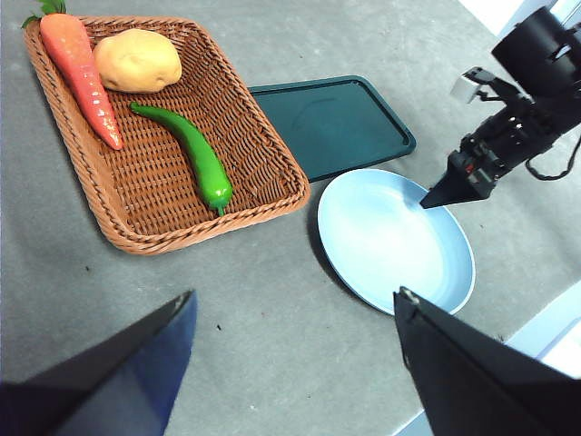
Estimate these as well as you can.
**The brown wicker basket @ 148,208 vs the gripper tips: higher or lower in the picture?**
The brown wicker basket @ 148,208 is higher in the picture.

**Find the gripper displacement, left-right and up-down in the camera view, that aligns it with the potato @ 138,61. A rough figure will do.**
Move 164 mm to the left and 74 mm up.

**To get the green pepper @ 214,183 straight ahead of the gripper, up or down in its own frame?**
To aim directly at the green pepper @ 214,183, the end effector must shift, in its own frame, down.

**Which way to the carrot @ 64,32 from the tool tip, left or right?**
Pretty sure it's left.

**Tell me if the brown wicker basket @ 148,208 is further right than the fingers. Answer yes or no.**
no

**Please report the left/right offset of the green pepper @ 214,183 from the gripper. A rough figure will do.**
Close to 80 mm to the left.

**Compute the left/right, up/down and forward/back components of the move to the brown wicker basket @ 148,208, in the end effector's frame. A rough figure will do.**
Measured from the fingertips in the tool frame, the brown wicker basket @ 148,208 lies 142 mm to the left, 57 mm down and 258 mm forward.

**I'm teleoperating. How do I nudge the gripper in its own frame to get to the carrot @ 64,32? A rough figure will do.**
In the tool frame, the offset from the fingertips to the carrot @ 64,32 is 223 mm to the left, 100 mm up and 317 mm forward.

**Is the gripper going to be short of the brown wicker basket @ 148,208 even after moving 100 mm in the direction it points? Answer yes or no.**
yes

